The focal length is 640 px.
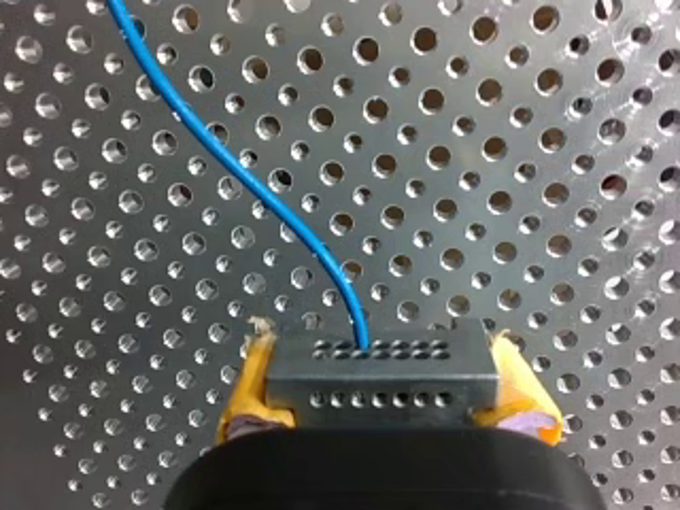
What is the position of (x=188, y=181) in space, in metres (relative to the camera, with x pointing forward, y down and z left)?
(0.249, -0.028, 0.058)

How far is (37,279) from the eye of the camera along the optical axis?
0.892 feet

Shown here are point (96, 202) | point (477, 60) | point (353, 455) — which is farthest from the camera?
point (96, 202)

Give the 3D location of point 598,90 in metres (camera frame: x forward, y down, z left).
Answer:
(0.218, -0.057, -0.089)

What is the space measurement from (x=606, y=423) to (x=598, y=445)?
0.040 ft

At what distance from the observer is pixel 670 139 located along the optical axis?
0.22 metres

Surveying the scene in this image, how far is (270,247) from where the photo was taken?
254mm

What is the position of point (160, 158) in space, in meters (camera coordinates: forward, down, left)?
(0.247, -0.036, 0.068)

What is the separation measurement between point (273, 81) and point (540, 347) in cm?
14.6

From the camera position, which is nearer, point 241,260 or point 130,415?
point 241,260

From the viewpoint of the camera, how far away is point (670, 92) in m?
0.22

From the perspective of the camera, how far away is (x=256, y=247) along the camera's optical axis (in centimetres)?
25.5

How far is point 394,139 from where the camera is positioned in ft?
0.76

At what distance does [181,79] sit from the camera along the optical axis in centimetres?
23.5

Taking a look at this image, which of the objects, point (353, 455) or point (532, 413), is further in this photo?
point (532, 413)

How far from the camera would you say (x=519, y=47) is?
0.719 feet

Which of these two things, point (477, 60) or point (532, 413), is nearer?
point (532, 413)

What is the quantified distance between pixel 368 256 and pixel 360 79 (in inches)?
2.61

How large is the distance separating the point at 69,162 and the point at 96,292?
0.05 metres

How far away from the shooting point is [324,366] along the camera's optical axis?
4.63 inches

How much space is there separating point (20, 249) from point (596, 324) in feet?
0.77

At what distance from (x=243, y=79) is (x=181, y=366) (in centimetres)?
12.4

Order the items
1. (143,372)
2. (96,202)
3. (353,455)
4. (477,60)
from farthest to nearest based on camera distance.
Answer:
(143,372), (96,202), (477,60), (353,455)
